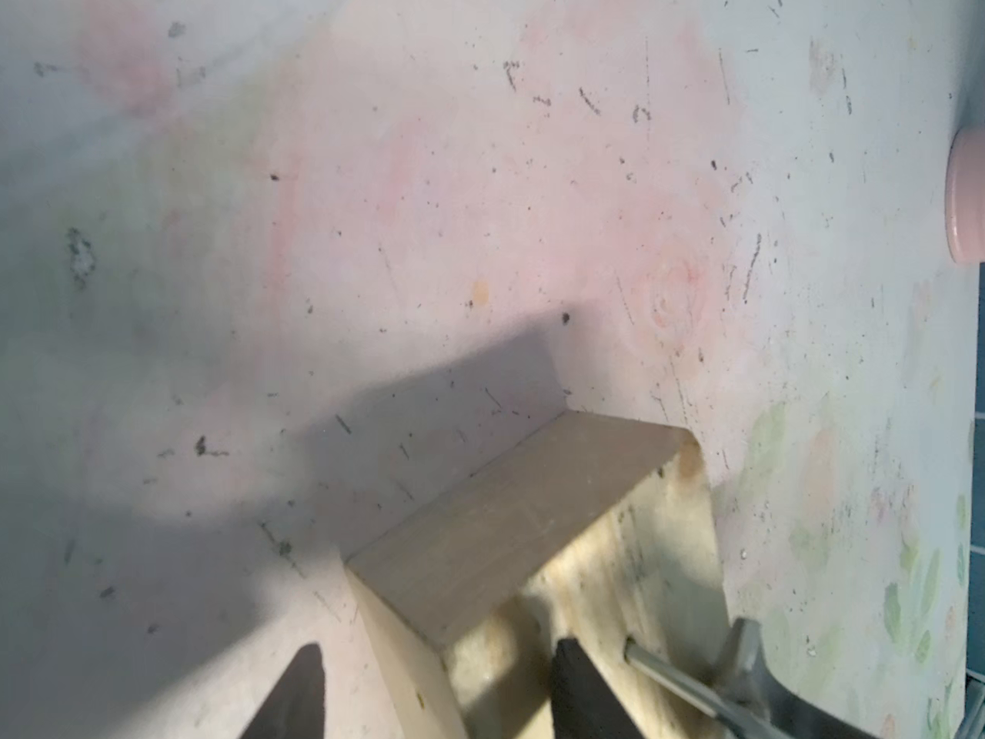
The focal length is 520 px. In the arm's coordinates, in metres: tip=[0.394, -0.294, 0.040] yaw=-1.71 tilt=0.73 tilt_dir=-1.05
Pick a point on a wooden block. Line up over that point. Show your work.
Wooden block: at (567, 544)
Going straight down, the gripper lands at: (435, 651)
Error right in the picture ≈ 0.021 m
Error up in the picture ≈ 0.018 m
Picture right, in the arm's axes = (cos(yaw), sin(yaw)) = (cos(-1.71), sin(-1.71)) = (-0.139, -0.990)
Picture up, in the arm's axes = (-sin(yaw), cos(yaw)) = (0.990, -0.139)
Move = error right × picture right + error up × picture up = 0.021 × (-0.139, -0.990) + 0.018 × (0.990, -0.139) = (0.015, -0.023) m
Goal = tip + move = (0.394, -0.294) + (0.015, -0.023) = (0.409, -0.317) m
Distance to move = √(0.015² + (-0.023)²) = 0.027 m
Lined up to begin with (within 0.02 m)? 0.027 ≥ 0.02, so no
